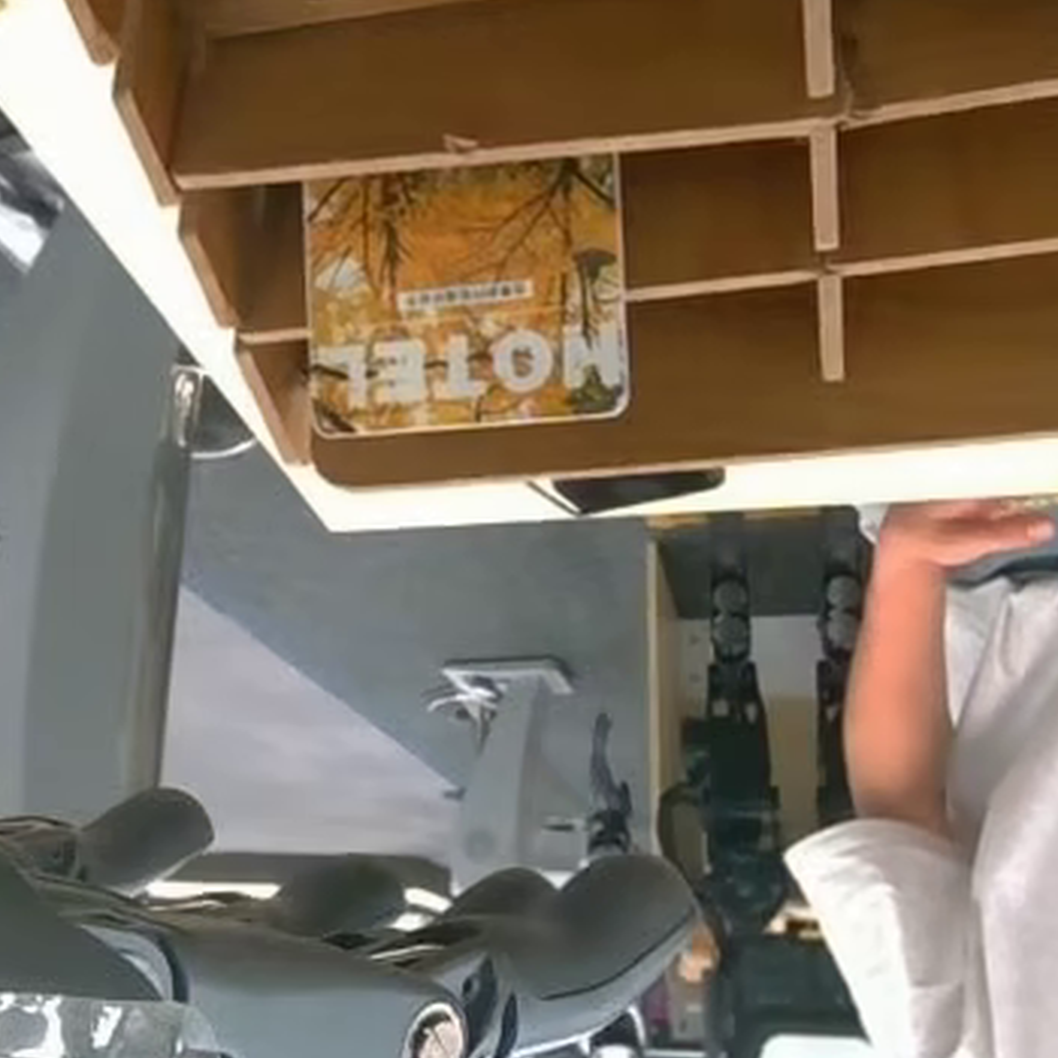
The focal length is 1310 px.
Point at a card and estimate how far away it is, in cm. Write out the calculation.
Location: (464, 261)
Endpoints: (308, 308), (625, 285)
Size in pixels = sqrt((625 - 308)^2 + (308 - 285)^2) = 318 px
Physical size: about 5.4 cm
Distance from the camera = focal length * physical size / size in pixels = 1310 * 5.4 / 318 = 22.2 cm
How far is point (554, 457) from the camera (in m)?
0.238
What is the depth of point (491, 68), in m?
0.207
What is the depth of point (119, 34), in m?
0.204
